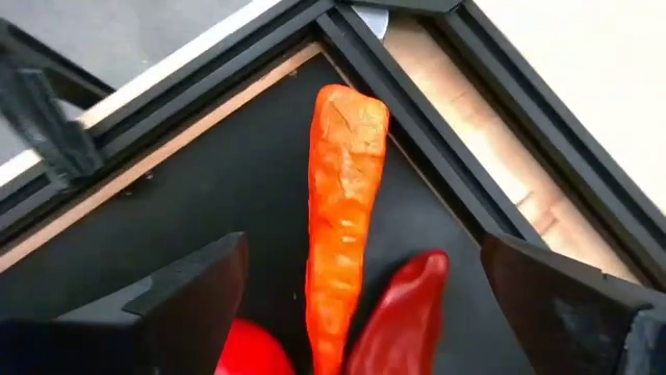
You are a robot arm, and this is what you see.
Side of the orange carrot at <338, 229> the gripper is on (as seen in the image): right
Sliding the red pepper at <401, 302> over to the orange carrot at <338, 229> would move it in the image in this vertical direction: up.
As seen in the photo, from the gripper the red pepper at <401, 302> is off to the right.
